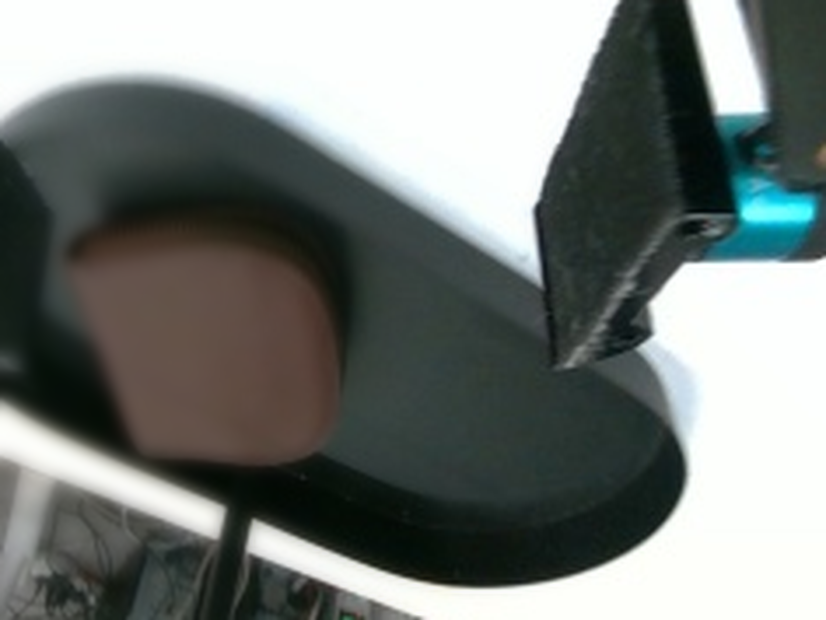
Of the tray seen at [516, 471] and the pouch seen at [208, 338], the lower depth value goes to the pouch.
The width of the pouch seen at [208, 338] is 0.085 metres.
